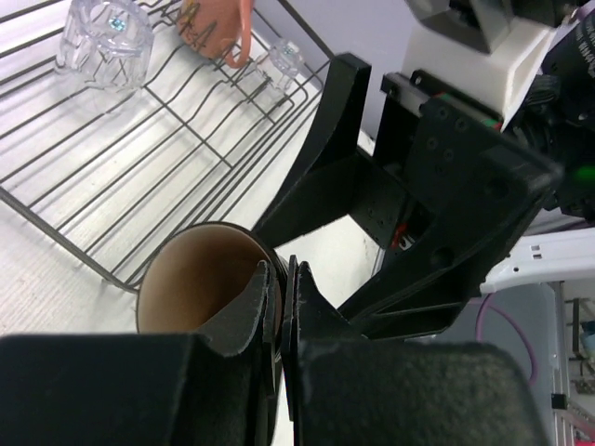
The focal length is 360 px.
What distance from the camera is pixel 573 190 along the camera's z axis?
219 mm

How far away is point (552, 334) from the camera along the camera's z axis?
2.747 ft

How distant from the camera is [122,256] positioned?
14.42 inches

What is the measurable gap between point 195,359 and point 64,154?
40.9 centimetres

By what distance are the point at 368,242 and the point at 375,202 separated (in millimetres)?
384

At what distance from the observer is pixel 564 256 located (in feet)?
1.309

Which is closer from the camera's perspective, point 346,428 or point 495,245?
point 346,428

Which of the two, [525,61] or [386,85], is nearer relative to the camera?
[525,61]

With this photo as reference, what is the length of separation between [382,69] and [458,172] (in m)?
0.537

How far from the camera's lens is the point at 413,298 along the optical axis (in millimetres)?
168

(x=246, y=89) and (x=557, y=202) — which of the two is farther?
(x=246, y=89)

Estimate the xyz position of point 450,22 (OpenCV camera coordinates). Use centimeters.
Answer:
(5.8, -8.1, 14.2)

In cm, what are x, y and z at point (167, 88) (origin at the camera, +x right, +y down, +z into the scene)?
(-17.2, -17.4, 45.6)

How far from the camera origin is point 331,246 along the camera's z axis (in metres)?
0.537

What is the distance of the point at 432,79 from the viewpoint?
0.528 feet

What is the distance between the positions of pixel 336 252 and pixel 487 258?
394 mm

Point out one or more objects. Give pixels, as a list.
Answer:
- brown cup (191, 280)

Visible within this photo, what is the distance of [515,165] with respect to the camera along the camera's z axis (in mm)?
121
